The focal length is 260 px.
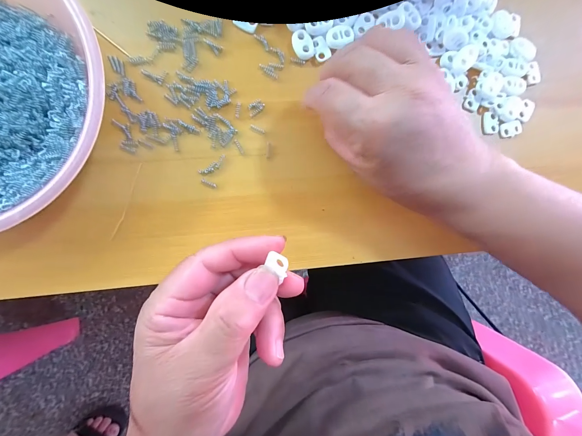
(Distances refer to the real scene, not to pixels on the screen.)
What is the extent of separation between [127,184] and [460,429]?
0.301 m

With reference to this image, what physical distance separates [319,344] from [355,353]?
3.5 centimetres

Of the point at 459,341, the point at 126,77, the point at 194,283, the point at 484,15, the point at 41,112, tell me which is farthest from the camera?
the point at 459,341

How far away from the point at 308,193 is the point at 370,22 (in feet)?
0.473

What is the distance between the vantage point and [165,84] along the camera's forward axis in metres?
0.197

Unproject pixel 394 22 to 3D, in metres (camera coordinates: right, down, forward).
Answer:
(0.080, -0.151, 0.203)

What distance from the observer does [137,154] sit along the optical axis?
19.6cm

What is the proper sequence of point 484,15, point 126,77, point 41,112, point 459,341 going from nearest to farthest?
point 41,112
point 126,77
point 484,15
point 459,341

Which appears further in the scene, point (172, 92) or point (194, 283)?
point (172, 92)

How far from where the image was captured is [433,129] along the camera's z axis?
0.136 m

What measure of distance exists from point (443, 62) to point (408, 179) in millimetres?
135

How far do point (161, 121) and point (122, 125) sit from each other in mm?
27

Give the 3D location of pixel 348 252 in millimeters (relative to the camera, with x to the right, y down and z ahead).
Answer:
(46, 28, 210)

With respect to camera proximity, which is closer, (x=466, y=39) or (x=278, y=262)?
(x=278, y=262)

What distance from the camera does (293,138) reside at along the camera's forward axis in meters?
0.205

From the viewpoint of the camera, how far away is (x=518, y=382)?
0.287m

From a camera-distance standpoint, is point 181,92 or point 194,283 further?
point 181,92

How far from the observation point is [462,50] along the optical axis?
0.683 feet

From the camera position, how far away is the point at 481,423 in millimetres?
199

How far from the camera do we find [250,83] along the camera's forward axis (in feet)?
0.669

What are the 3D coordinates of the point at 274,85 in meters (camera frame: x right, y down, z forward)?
(-0.013, -0.104, 0.205)

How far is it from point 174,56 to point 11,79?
10.1 centimetres

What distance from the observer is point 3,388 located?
68.3 centimetres
